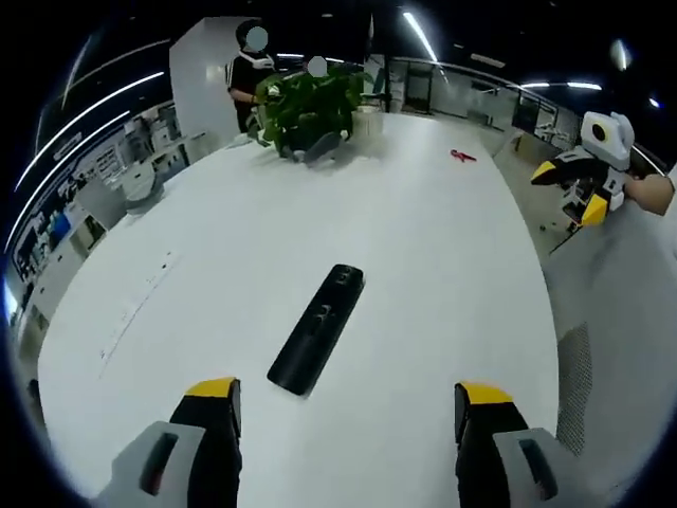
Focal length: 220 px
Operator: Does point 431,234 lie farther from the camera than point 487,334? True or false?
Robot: true
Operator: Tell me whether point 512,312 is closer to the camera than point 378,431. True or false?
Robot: false
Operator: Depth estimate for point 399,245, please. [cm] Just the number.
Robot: 30.2
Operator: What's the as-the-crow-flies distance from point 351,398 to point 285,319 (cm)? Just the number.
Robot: 10.8
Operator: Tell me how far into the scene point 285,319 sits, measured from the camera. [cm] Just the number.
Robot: 22.9
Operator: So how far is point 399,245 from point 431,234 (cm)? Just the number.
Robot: 5.9
